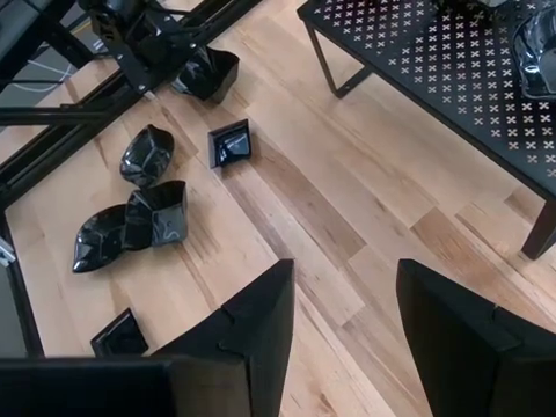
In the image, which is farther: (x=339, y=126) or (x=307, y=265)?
(x=339, y=126)

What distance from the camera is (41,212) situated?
0.63 m

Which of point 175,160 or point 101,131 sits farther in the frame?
point 101,131

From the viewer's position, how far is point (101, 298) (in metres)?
0.52

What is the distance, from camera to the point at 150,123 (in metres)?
0.62

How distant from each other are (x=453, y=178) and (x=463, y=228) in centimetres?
5.9

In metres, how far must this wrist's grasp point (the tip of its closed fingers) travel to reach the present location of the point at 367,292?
0.30

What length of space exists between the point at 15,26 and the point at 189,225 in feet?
2.02

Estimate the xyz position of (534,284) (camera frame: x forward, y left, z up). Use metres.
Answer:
(0.329, -0.241, -0.072)

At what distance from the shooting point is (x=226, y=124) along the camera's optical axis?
1.826 ft

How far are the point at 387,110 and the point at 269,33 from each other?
0.26m

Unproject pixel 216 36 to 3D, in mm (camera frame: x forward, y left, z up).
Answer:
(647, 104, 292)

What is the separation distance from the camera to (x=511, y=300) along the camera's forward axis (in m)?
0.33

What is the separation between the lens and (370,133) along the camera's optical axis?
460 millimetres

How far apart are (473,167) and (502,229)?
7.7 centimetres

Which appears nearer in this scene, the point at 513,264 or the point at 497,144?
the point at 497,144

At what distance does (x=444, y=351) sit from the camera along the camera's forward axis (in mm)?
73

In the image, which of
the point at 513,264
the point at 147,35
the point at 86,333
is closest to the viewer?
the point at 513,264

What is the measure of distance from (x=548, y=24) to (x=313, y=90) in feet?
1.03

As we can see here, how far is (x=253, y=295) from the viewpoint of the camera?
8.0 cm

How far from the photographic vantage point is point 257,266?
447 mm

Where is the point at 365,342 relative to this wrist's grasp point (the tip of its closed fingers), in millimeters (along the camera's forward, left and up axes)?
(260, -66, -115)

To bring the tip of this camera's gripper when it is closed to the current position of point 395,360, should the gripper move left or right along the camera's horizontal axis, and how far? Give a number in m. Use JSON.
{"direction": "right", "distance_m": 0.092}

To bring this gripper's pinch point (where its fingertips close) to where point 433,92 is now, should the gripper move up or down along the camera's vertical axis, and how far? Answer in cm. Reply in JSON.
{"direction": "up", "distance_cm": 11.4}

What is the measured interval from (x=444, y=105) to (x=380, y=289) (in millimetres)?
193

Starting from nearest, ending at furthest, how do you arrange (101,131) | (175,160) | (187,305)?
1. (187,305)
2. (175,160)
3. (101,131)

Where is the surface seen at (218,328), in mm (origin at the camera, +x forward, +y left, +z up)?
(67, 10, -21)
